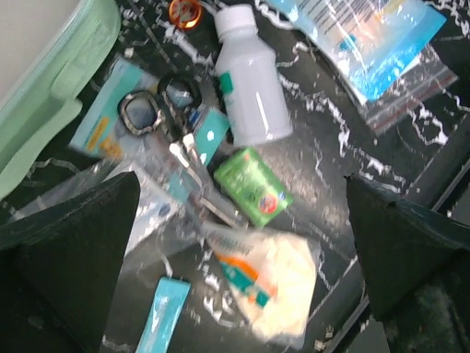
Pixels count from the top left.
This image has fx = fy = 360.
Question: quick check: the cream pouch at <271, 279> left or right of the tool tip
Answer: right

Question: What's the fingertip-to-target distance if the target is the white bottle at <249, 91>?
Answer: I estimate 113 millimeters.

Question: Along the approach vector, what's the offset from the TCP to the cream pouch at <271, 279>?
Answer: Estimated 15 millimeters.

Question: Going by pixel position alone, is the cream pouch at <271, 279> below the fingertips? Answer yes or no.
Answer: Yes.

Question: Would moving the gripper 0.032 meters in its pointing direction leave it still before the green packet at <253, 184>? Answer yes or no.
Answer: Yes

